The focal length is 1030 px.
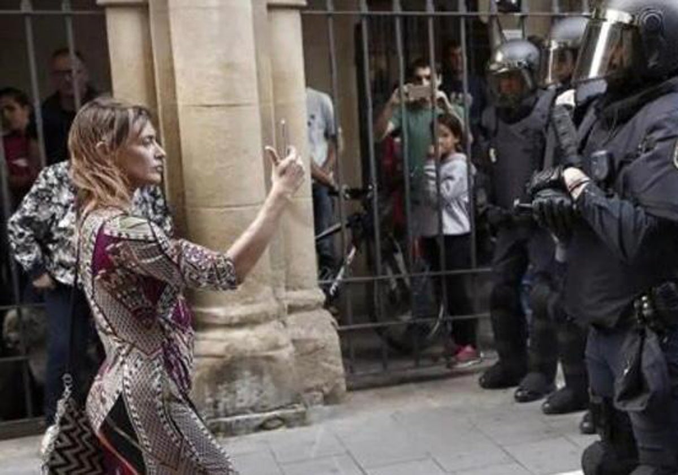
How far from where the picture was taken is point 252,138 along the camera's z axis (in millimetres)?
5238

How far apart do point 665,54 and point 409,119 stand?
10.5 feet

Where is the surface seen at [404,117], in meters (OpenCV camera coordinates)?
(0.38, -0.69, 5.94)

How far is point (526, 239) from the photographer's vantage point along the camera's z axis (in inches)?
226

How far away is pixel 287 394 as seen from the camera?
539 centimetres

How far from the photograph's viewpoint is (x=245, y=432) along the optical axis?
535cm

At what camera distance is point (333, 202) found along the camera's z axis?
24.3 ft

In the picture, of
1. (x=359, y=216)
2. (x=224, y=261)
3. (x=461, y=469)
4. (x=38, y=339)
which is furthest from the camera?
(x=359, y=216)

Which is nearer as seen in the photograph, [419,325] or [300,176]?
[300,176]

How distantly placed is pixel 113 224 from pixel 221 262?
0.31 metres

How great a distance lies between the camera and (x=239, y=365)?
17.4 feet

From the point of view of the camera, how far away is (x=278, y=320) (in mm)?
5445

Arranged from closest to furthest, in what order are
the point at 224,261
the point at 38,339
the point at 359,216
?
the point at 224,261, the point at 38,339, the point at 359,216

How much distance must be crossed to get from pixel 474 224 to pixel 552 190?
9.75ft

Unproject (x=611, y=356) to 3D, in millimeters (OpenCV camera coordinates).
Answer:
(894, 390, 3371)

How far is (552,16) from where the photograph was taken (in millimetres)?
6359

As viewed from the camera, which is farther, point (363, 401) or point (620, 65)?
point (363, 401)

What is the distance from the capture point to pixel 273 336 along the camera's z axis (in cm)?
535

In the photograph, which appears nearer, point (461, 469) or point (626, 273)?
point (626, 273)

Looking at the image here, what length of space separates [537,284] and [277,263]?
141 cm

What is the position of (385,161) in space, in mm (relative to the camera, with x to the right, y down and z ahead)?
(319, -520, 7043)

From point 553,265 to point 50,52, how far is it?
480 cm

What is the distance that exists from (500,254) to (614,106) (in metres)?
2.59
